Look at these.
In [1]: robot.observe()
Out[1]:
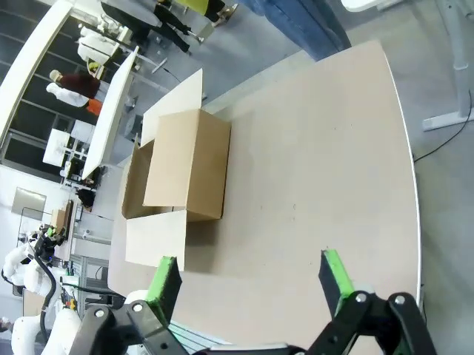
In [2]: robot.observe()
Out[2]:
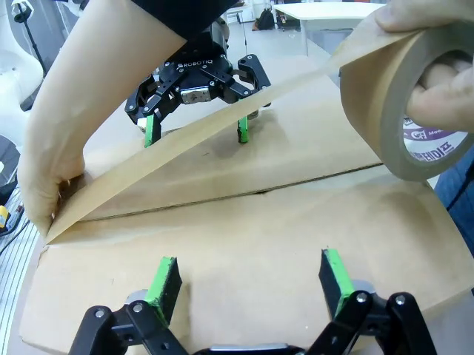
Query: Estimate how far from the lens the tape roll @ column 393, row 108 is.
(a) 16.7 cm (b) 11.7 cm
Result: (b)
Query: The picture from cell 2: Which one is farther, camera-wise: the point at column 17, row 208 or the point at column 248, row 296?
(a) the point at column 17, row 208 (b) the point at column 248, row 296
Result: (a)
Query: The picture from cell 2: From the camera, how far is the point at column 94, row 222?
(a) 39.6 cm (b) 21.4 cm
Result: (b)
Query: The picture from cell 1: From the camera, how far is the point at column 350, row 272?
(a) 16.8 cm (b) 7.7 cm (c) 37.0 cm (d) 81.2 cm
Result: (c)
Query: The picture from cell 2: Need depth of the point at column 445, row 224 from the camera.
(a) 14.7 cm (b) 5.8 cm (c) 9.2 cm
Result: (a)
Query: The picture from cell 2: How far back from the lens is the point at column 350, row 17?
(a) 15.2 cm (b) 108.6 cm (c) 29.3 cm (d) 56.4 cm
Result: (b)
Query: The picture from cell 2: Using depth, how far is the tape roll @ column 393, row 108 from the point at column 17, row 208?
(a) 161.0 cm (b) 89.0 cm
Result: (b)
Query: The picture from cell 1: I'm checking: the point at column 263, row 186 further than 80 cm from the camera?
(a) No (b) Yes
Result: (a)
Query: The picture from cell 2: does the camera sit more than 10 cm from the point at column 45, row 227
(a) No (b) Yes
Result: (b)
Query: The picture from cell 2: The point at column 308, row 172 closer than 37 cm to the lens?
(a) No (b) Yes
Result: (b)
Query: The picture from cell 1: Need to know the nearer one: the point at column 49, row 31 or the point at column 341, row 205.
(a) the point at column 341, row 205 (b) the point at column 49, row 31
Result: (a)
